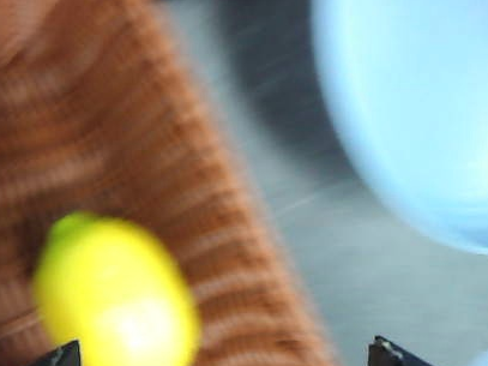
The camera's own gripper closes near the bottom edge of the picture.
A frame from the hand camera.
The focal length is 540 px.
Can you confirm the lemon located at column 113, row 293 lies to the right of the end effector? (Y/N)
N
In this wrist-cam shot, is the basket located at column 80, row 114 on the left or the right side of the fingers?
left
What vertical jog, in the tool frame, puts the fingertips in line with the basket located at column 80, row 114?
up by 3.9 centimeters
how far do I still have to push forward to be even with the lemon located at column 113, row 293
about 7.2 centimeters
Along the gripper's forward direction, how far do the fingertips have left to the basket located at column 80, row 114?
about 15.4 centimeters
